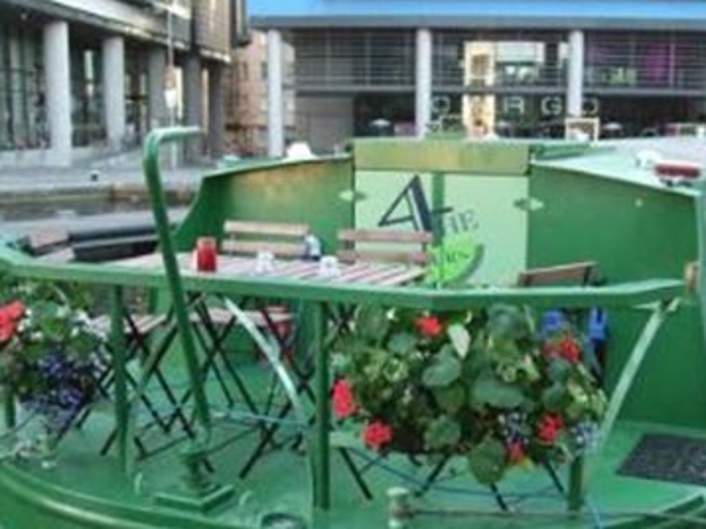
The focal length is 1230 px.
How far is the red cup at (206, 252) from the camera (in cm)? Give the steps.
Edge pixels: (206, 236), (206, 272)
Real size ≈ 14.0 cm
Apparent size = 272 − 236 = 36 px
Distance from the camera = focal length × real size ÷ apparent size = 1230 × 14.0 ÷ 36 = 478.3 cm
